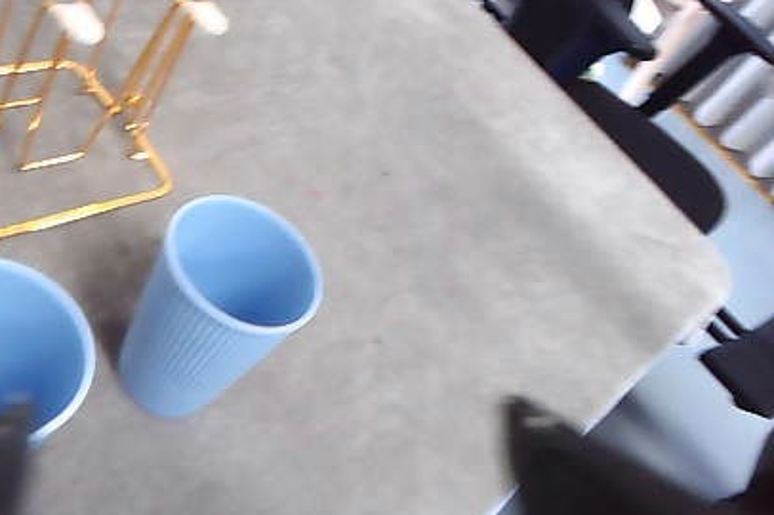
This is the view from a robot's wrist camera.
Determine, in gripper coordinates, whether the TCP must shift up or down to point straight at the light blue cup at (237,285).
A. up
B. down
B.
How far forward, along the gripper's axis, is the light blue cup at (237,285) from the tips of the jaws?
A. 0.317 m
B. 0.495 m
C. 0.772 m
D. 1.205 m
A.
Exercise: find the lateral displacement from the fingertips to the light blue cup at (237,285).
0.017 m to the left
